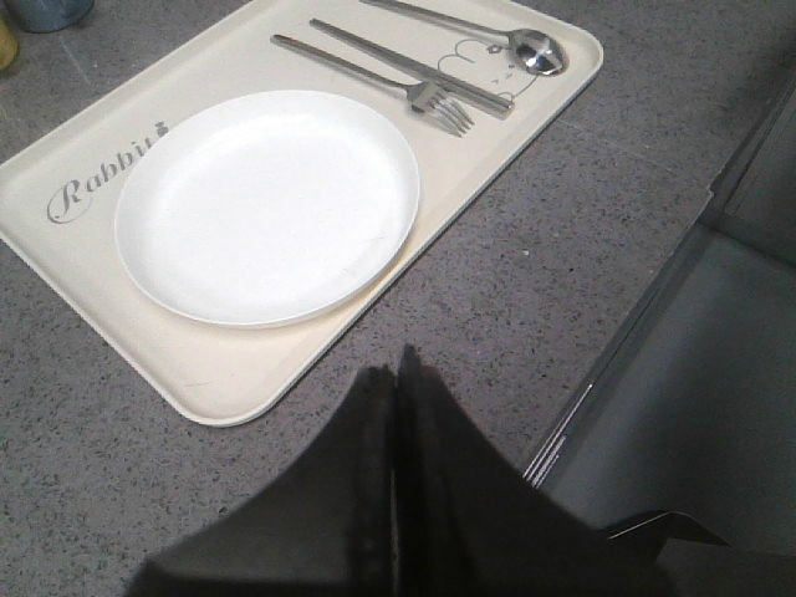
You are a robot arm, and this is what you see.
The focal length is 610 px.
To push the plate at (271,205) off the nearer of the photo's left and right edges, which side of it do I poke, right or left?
right
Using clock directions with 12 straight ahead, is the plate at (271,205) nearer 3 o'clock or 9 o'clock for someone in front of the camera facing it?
3 o'clock
